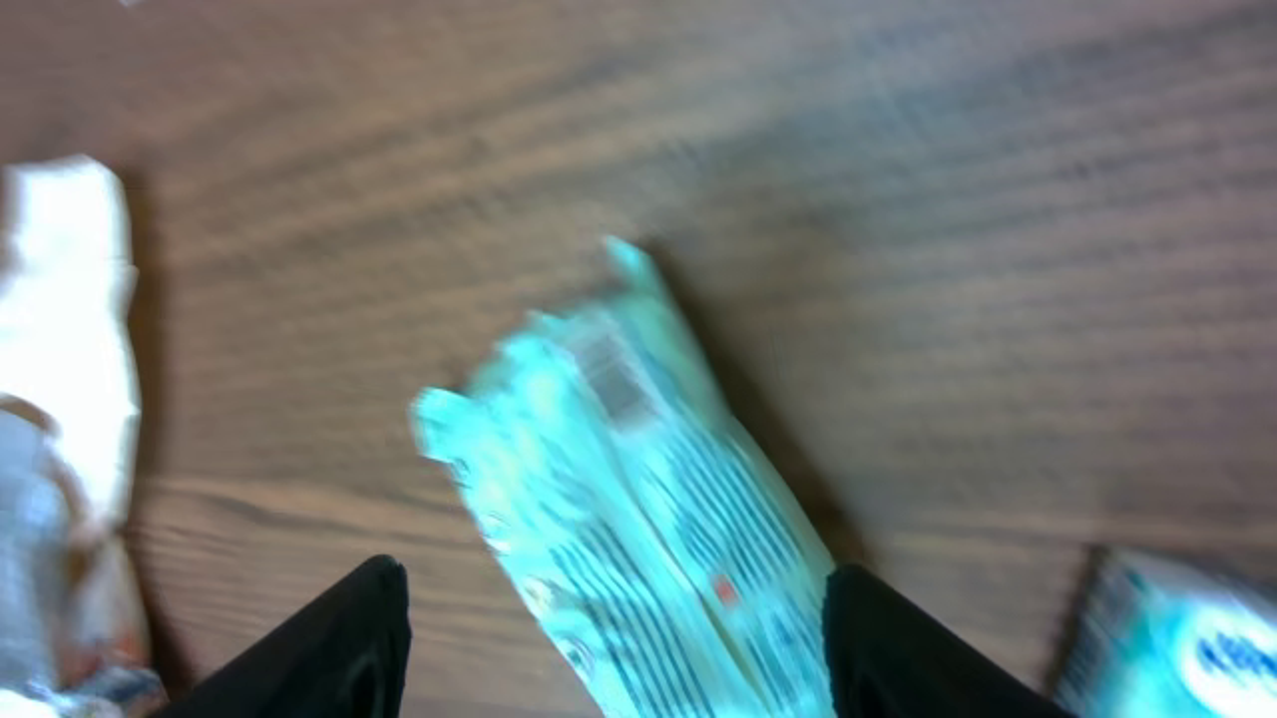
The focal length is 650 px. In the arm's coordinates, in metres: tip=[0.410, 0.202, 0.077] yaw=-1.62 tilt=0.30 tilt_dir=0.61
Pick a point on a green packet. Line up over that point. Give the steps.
Green packet: pixel (653, 541)
Where the gripper would land: (676, 472)
Gap right in the image ~ -0.005 m
Gap up in the image ~ -0.016 m
Image right, in the arm's axes = (cos(yaw), sin(yaw)) = (cos(-1.62), sin(-1.62)) = (-0.049, -0.999)
Image up, in the arm's axes = (-sin(yaw), cos(yaw)) = (0.999, -0.049)
Move = gap right * image right + gap up * image up = -0.005 * (-0.049, -0.999) + (-0.016) * (0.999, -0.049) = (-0.016, 0.006) m
New position = tip + move = (0.410, 0.202) + (-0.016, 0.006) = (0.394, 0.208) m
Distance to move = sqrt((-0.016)**2 + 0.006**2) = 0.017 m
Lined up before the move (within 0.02 m)? 0.017 < 0.02, so yes
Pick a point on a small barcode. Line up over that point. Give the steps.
Small barcode: pixel (605, 361)
Where the gripper would land: (676, 472)
Gap right in the image ~ -0.017 m
Gap up in the image ~ 0.023 m
Image right, in the arm's axes = (cos(yaw), sin(yaw)) = (cos(-1.62), sin(-1.62)) = (-0.049, -0.999)
Image up, in the arm's axes = (-sin(yaw), cos(yaw)) = (0.999, -0.049)
Move = gap right * image right + gap up * image up = -0.017 * (-0.049, -0.999) + 0.023 * (0.999, -0.049) = (0.024, 0.016) m
New position = tip + move = (0.410, 0.202) + (0.024, 0.016) = (0.434, 0.218) m
Distance to move = sqrt(0.024**2 + 0.016**2) = 0.029 m
Lined up before the move (within 0.02 m)? 0.029 >= 0.02, so no
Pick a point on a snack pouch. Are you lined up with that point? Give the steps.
Snack pouch: pixel (1172, 657)
Where the gripper would land: (676, 472)
Gap right in the image ~ 0.111 m
Gap up in the image ~ -0.042 m
Image right, in the arm's axes = (cos(yaw), sin(yaw)) = (cos(-1.62), sin(-1.62)) = (-0.049, -0.999)
Image up, in the arm's axes = (-sin(yaw), cos(yaw)) = (0.999, -0.049)
Move = gap right * image right + gap up * image up = 0.111 * (-0.049, -0.999) + (-0.042) * (0.999, -0.049) = (-0.047, -0.109) m
New position = tip + move = (0.410, 0.202) + (-0.047, -0.109) = (0.363, 0.093) m
Distance to move = sqrt((-0.047)**2 + (-0.109)**2) = 0.119 m
Lined up (within 0.02 m)? 0.119 >= 0.02, so no
